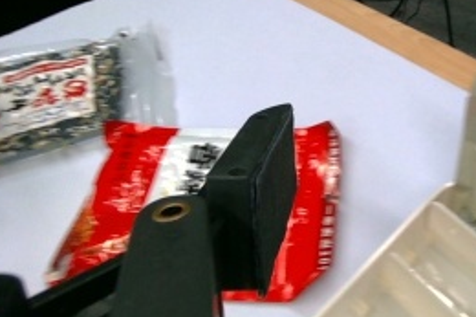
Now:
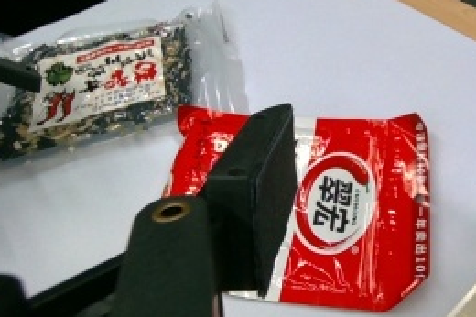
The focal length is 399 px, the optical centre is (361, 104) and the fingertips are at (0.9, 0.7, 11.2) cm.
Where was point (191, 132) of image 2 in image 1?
[117, 146]
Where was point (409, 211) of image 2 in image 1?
[318, 210]
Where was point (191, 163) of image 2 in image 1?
[114, 175]
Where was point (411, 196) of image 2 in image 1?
[321, 197]
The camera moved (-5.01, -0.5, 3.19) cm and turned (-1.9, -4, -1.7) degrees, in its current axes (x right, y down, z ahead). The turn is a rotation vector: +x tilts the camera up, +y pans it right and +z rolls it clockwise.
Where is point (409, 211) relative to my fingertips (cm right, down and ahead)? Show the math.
Match in image 1: (318, 210)
Lens distortion: small
With the camera's turn undone = (318, 210) rotated by (1.9, 4, 1.7) degrees = (343, 195)
Shift in x = 343 − 409 = -66 px
Pixels from centre = 343 − 361 = -18 px
Depth = (focal length × move right − pixels from centre × move ahead) ÷ shift = (399 × (-5.01) − (-18) × 3.19) ÷ (-66) = (-1998.99 − (-57.42)) ÷ (-66) = -1941.57 ÷ (-66) = 29.4 cm
Right of the camera = (x − centre x) × depth ÷ focal length = (409 − 361) × 29.4 ÷ 399 = 3.5 cm
Down from the camera = (y − centre y) × depth ÷ focal length = (211 − 104) × 29.4 ÷ 399 = 7.9 cm
From the fingertips = (right, down, depth) − fingertips = (3.5, 7.9, 29.4) − (0.9, 0.7, 11.2) = (2.6, 7.2, 18.2) cm
Is that point where the fingertips would close? no
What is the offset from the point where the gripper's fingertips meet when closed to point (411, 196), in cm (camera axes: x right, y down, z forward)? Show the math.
Match in image 1: (321, 197)
Lens distortion: small
With the camera's turn undone = (321, 197) rotated by (1.9, 4, 1.7) degrees = (347, 182)
Shift in x = 347 − 411 = -64 px
Pixels from centre = 347 − 361 = -14 px
Depth = (focal length × move right − pixels from centre × move ahead) ÷ shift = (399 × (-5.01) − (-14) × 3.19) ÷ (-64) = (-1998.99 − (-44.66)) ÷ (-64) = -1954.33 ÷ (-64) = 30.5 cm
Right of the camera = (x − centre x) × depth ÷ focal length = (411 − 361) × 30.5 ÷ 399 = 3.8 cm
Down from the camera = (y − centre y) × depth ÷ focal length = (196 − 104) × 30.5 ÷ 399 = 7.0 cm
From the fingertips = (right, down, depth) − fingertips = (3.8, 7.0, 30.5) − (0.9, 0.7, 11.2) = (2.9, 6.3, 19.3) cm
Is that point where the fingertips would close? no
